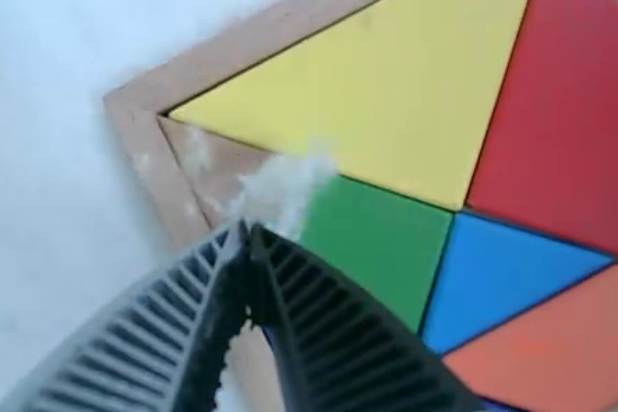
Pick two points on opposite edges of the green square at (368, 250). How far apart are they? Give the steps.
Real size ~ 3.0 cm
Opposite edges: (303, 229), (436, 273)
Size in pixels = sqrt((436 - 303)**2 + (273 - 229)**2) = 140 px
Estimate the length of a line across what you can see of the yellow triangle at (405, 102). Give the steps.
Real size ~ 4.9 cm
Opposite edges: (358, 12), (461, 207)
Size in pixels = sqrt((461 - 358)**2 + (207 - 12)**2) = 221 px
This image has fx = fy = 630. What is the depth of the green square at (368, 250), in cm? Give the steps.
Depth = focal length * real size / size in pixels = 630 * 3.0 / 140 = 13.5 cm
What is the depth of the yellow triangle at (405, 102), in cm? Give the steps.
Depth = focal length * real size / size in pixels = 630 * 4.9 / 221 = 14.0 cm
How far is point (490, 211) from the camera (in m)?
0.136
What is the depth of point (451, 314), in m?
0.136
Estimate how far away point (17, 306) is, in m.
0.153
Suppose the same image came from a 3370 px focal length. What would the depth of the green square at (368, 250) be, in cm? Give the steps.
Depth = focal length * real size / size in pixels = 3370 * 3.0 / 140 = 72.2 cm
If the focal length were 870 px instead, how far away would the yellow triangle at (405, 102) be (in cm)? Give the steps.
Depth = focal length * real size / size in pixels = 870 * 4.9 / 221 = 19.3 cm
